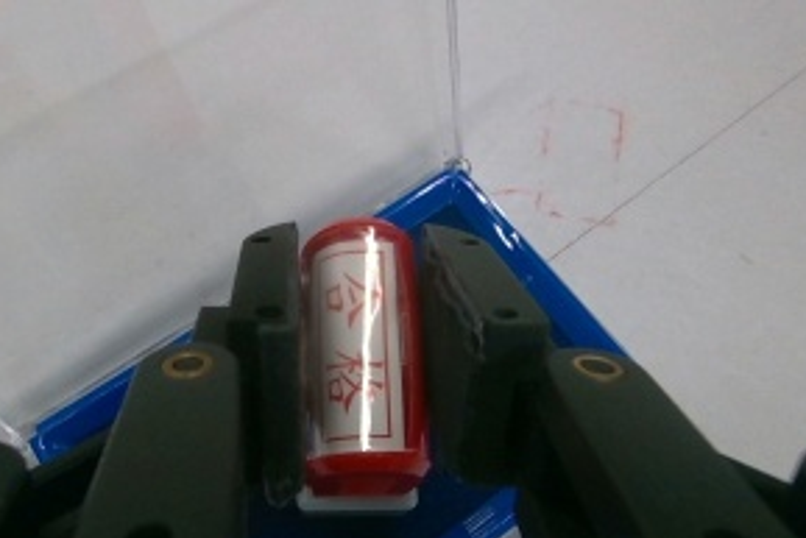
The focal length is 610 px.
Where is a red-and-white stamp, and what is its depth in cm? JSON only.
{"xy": [363, 363], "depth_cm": 10.1}
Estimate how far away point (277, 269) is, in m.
0.099
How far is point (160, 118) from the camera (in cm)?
19.1
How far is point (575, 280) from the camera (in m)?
0.173
